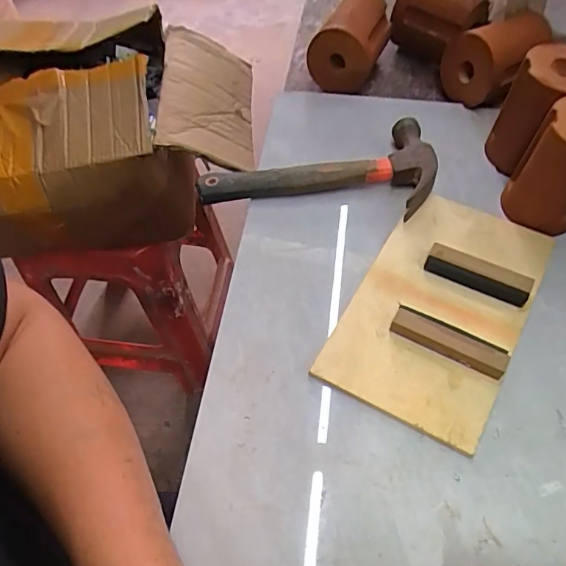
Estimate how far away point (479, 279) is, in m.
0.419
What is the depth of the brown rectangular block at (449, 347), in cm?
40.4
